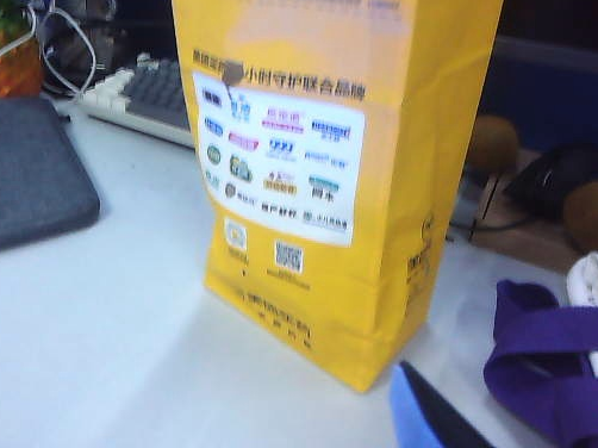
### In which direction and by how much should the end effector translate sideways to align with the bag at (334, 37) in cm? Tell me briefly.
Just about 5.2 cm right.

